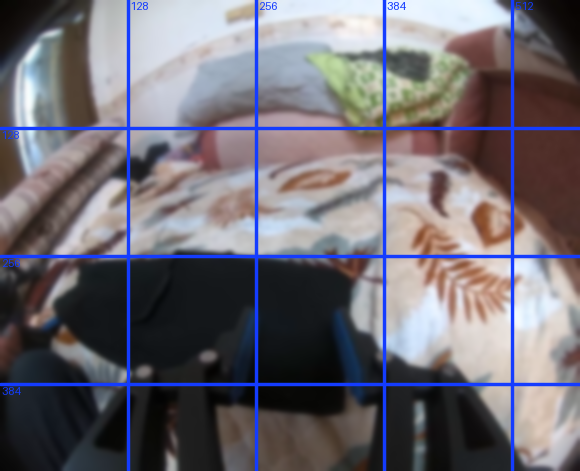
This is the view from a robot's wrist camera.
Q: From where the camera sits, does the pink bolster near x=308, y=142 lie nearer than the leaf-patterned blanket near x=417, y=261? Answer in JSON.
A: {"value": false}
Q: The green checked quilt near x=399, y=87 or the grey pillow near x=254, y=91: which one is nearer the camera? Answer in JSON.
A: {"value": "green checked quilt"}
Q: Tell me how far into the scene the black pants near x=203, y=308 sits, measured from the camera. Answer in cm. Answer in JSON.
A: {"value_cm": 17.2}
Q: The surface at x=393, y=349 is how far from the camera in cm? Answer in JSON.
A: {"value_cm": 14.5}
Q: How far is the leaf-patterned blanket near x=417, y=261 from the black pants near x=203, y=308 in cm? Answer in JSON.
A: {"value_cm": 20.0}
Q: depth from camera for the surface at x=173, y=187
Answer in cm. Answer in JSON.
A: {"value_cm": 59.6}
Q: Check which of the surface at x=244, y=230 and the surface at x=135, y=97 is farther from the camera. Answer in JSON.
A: {"value": "surface at x=135, y=97"}
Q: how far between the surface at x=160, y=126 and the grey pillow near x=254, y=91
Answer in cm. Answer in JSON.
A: {"value_cm": 70.6}
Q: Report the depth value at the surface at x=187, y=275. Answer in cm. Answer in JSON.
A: {"value_cm": 19.7}
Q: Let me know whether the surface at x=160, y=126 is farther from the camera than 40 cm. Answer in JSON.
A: {"value": true}
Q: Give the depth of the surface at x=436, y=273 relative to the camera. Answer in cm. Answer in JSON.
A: {"value_cm": 19.1}
